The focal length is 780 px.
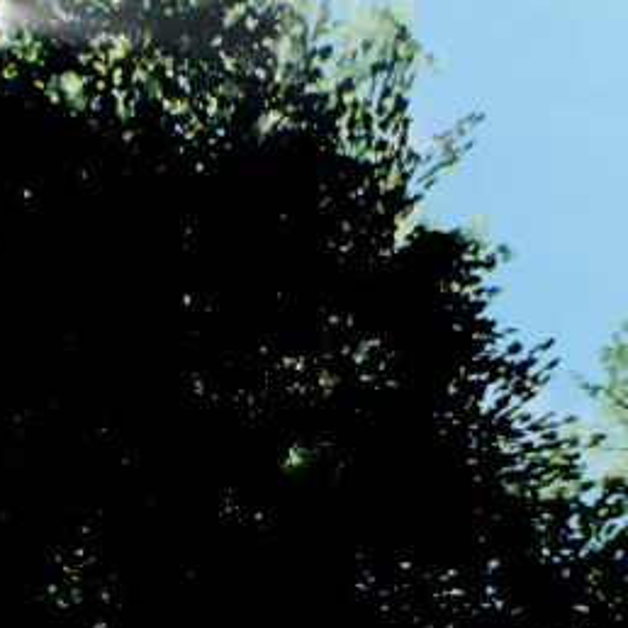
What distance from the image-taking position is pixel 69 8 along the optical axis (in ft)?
48.9

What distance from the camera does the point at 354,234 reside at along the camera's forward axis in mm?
21791

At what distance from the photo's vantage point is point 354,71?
25.1 m

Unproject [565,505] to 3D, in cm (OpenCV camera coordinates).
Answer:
(646, 503, 2013)

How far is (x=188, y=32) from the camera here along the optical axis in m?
19.4

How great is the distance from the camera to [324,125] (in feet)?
61.4

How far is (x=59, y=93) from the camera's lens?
1845 centimetres

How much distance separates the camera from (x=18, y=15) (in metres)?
20.0

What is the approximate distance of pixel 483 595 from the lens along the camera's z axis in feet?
64.9

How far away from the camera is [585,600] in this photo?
18641mm
